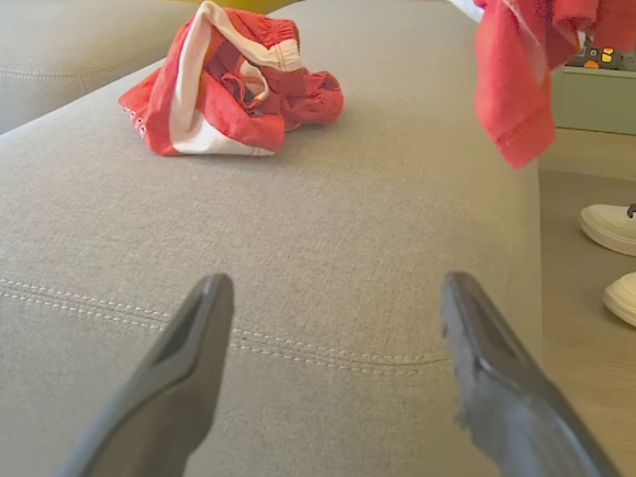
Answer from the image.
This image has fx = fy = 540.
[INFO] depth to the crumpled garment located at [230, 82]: 43.6 centimetres.
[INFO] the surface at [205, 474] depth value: 36.3 centimetres.
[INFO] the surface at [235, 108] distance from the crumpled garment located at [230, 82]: 3.0 centimetres.
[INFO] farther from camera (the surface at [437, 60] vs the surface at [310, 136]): The surface at [437, 60].
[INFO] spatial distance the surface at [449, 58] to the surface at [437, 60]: 2.4 centimetres.
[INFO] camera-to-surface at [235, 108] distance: 42.1 centimetres.
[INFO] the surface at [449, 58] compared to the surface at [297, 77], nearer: The surface at [297, 77].
